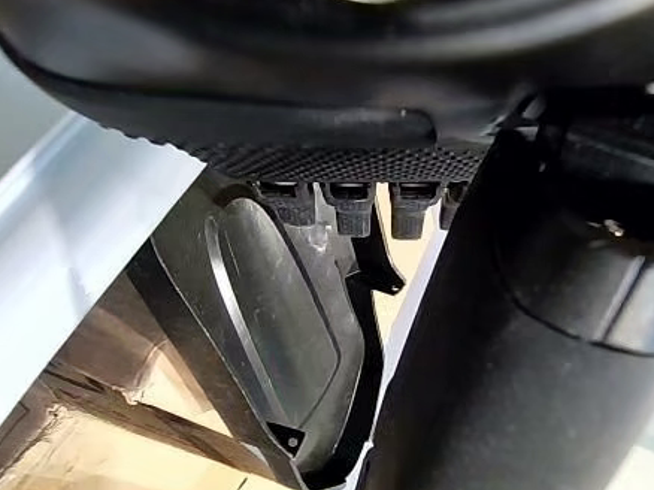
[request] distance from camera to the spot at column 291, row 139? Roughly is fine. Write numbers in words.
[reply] Seven centimetres.
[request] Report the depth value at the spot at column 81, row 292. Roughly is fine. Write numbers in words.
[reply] Thirteen centimetres.
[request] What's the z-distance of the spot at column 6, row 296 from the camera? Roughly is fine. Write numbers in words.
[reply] Thirteen centimetres.
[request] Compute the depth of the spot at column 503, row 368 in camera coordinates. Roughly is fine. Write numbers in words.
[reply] Six centimetres.
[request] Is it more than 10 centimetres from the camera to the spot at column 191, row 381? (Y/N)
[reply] Y.
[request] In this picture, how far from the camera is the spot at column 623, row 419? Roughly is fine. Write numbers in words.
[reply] Six centimetres.
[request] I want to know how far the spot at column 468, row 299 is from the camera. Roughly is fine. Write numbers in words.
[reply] Seven centimetres.
